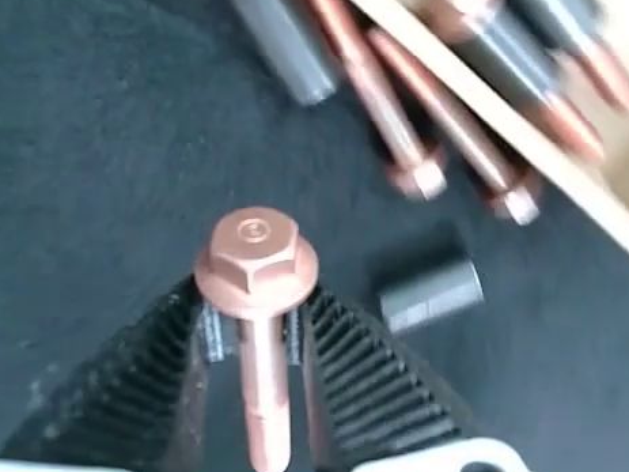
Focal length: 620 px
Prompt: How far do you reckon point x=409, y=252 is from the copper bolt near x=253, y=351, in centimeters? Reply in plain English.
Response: The direct distance between point x=409, y=252 and the copper bolt near x=253, y=351 works out to 7.9 centimetres.

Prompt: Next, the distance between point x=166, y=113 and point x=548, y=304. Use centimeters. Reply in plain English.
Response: The distance from point x=166, y=113 to point x=548, y=304 is 13.2 centimetres.

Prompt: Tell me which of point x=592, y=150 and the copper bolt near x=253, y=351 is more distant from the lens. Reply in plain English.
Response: Of point x=592, y=150 and the copper bolt near x=253, y=351, the one sitting further away is point x=592, y=150.

